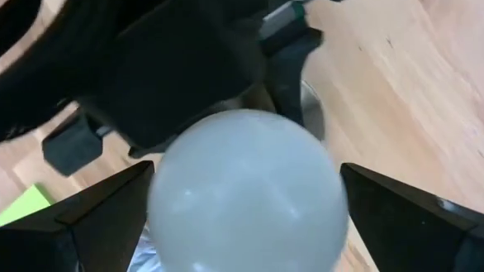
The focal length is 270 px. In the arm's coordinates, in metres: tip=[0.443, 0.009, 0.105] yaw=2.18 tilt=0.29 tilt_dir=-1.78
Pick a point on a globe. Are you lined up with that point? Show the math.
Globe: pixel (246, 190)
Where the gripper would land: (250, 170)
Offset right in the picture ~ 0.003 m
Offset up in the picture ~ 0.005 m (measured parallel to the ground, though from here the point appears below the landing spot)
Picture right, in the arm's axes = (cos(yaw), sin(yaw)) = (cos(2.18), sin(2.18)) = (-0.572, 0.820)
Picture up, in the arm's axes = (-sin(yaw), cos(yaw)) = (-0.820, -0.572)
Move = offset right * picture right + offset up * picture up = 0.003 * (-0.572, 0.820) + 0.005 * (-0.820, -0.572) = (-0.006, 0.000) m
New position = tip + move = (0.443, 0.009) + (-0.006, 0.000) = (0.437, 0.009) m
Distance to move = sqrt((-0.006)**2 + 0.000**2) = 0.006 m
Lined up (within 0.02 m)? 0.006 < 0.02, so yes
